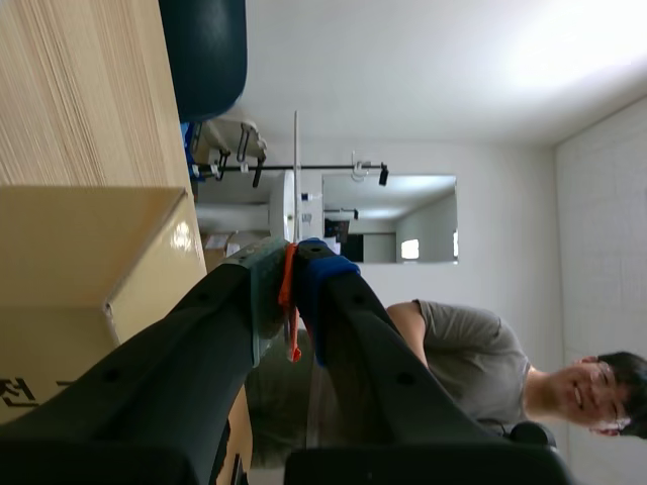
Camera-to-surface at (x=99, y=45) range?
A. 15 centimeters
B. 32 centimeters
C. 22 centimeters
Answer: B
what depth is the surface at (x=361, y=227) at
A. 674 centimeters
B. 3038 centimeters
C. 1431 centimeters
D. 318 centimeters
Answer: D
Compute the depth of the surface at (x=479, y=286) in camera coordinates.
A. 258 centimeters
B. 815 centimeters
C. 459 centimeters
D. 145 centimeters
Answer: A
